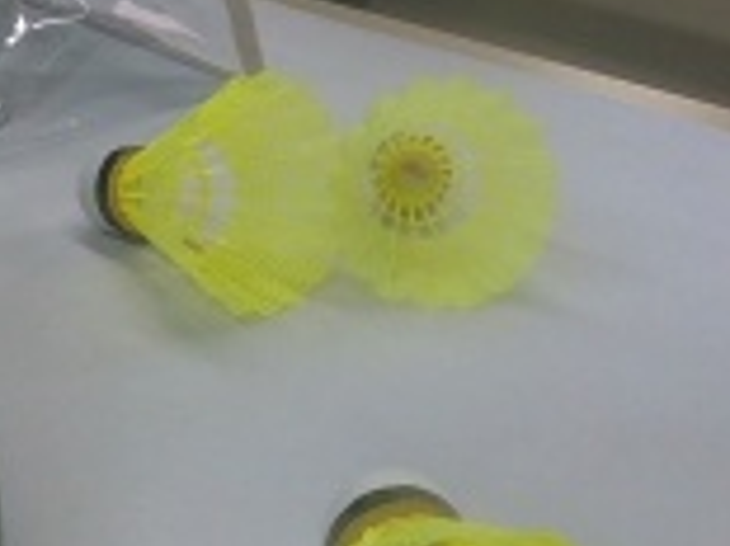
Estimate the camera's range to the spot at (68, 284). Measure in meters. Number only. 0.293
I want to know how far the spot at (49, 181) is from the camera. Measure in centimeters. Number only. 35.6
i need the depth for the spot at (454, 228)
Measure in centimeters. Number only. 29.4
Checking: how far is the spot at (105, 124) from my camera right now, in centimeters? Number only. 40.4
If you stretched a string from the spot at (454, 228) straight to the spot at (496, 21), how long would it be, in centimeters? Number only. 147.6
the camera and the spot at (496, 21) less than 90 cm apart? No
